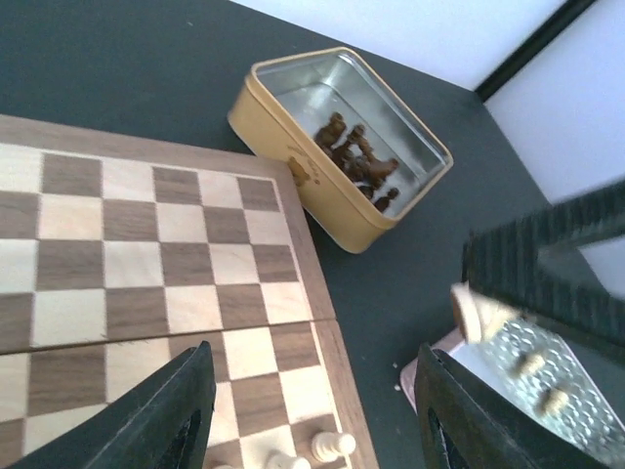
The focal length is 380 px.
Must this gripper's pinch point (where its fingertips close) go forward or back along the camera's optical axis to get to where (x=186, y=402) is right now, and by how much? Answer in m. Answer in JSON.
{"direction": "back", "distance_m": 0.019}

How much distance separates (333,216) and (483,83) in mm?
658

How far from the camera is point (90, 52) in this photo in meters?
0.32

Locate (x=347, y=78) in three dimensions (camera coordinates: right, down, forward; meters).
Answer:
(0.040, -0.190, 0.457)

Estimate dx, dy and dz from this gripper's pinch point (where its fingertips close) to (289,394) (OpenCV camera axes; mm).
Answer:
(-15, 60, 130)

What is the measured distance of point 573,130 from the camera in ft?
2.25

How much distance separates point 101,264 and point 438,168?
0.36 metres

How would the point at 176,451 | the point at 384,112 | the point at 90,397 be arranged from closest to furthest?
the point at 176,451 → the point at 90,397 → the point at 384,112

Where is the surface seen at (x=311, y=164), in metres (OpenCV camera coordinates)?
(-0.002, -0.061, 0.321)

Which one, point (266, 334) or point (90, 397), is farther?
point (266, 334)

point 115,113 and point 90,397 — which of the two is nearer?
point 90,397

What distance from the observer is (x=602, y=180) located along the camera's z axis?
0.65 metres

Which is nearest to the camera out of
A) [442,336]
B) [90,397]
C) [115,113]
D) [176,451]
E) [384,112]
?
[176,451]

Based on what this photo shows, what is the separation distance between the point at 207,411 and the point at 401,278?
0.976 ft

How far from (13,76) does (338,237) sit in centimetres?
27.1

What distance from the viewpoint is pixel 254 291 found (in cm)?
24.9

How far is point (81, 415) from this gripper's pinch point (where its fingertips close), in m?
0.14

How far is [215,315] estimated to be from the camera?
0.745ft

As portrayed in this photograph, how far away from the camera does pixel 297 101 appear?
427 millimetres

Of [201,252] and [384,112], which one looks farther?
[384,112]

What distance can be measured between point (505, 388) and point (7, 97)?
46.9 centimetres

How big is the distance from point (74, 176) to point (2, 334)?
98 millimetres

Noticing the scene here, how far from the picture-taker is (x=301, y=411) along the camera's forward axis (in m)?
0.22

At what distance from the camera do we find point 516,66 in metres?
0.76

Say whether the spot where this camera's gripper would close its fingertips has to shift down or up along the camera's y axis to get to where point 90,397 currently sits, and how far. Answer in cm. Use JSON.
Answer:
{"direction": "down", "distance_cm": 4.1}

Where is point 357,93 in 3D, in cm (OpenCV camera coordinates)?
(5.3, -17.4, 46.1)

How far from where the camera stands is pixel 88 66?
30.6 cm
